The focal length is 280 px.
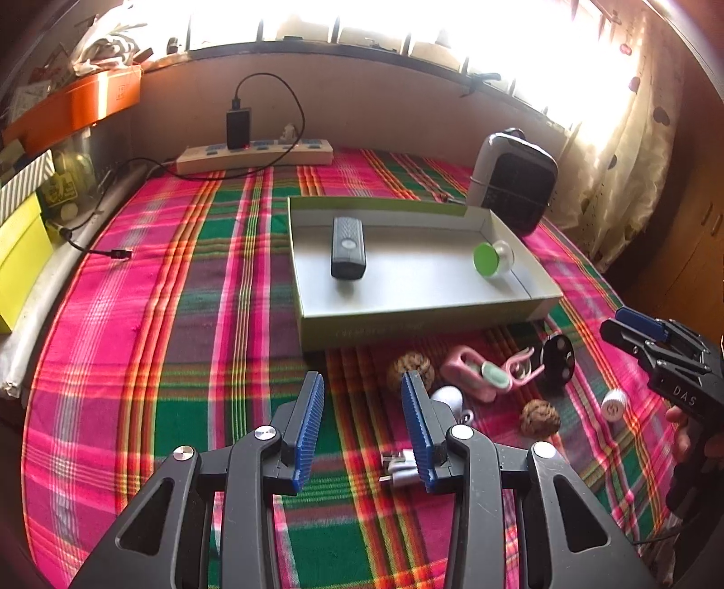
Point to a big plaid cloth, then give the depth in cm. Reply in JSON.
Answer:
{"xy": [181, 317], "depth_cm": 17.5}

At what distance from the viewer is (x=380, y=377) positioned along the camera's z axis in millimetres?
174

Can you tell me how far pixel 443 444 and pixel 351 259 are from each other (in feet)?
0.53

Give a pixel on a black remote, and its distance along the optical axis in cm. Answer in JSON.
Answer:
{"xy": [347, 247], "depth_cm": 21.8}

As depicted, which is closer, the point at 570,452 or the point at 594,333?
the point at 570,452

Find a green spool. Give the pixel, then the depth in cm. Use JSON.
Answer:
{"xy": [491, 258], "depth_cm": 25.1}

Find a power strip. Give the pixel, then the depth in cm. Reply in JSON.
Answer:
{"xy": [256, 154], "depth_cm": 35.6}

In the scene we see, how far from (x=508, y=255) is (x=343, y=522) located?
10.39 inches

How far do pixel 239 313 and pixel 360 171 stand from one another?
32.3cm

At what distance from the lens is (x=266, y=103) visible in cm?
38.8

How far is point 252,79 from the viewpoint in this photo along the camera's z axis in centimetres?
34.4

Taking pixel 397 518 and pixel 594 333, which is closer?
pixel 397 518

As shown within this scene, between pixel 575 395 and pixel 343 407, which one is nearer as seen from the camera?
pixel 343 407

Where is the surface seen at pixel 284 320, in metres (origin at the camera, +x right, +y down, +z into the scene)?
(-0.054, 0.008, 0.191)

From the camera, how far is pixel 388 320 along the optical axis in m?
0.17

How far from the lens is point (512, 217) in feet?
1.04

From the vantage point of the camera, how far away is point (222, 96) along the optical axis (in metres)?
0.35

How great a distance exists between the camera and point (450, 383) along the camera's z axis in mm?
179

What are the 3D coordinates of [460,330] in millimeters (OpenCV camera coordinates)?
(76, 17, 205)

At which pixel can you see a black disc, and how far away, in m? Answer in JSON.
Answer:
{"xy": [559, 360], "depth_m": 0.188}

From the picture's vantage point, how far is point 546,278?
23.6 centimetres

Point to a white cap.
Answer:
[614, 404]

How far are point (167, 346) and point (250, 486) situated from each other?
15.0 cm
